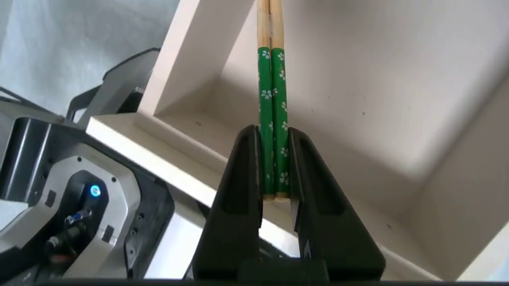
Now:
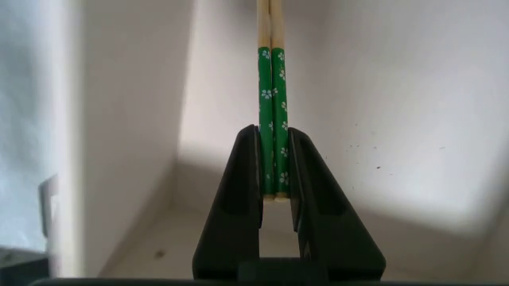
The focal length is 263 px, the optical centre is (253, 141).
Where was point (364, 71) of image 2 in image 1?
[364, 38]
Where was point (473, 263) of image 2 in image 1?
[405, 195]
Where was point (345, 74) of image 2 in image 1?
[352, 37]
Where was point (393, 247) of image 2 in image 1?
[355, 173]
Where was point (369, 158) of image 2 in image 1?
[354, 100]
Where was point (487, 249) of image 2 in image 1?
[416, 183]
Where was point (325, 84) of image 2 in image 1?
[338, 41]
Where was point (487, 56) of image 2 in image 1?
[439, 46]
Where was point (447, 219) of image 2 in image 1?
[395, 158]
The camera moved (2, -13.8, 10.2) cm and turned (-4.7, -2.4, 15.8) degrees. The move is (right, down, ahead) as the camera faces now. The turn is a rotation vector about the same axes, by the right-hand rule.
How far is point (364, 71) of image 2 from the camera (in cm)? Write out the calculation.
In image 1: (364, 38)
Lens distortion: small
Corrected for the turn = (364, 38) rotated by (4.7, 2.4, -15.8) degrees = (345, -19)
Shift in y = -19 - 71 = -90 px
Pixels from centre = -19 - 141 = -160 px
Depth = (focal length * move down - pixels from centre * move ahead) / shift = (263 * (-13.8) - (-160) * 10.2) / (-90) = (-3629.4 - (-1632)) / (-90) = -1997.4 / (-90) = 22.2 cm
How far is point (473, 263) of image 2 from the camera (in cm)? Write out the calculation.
In image 1: (405, 195)
Lens distortion: small
Corrected for the turn = (405, 195) rotated by (4.7, 2.4, -15.8) degrees = (425, 129)
Shift in y = 129 - 263 = -134 px
Pixels from centre = 129 - 141 = -12 px
Depth = (focal length * move down - pixels from centre * move ahead) / shift = (263 * (-13.8) - (-12) * 10.2) / (-134) = (-3629.4 - (-122.4)) / (-134) = -3507 / (-134) = 26.2 cm
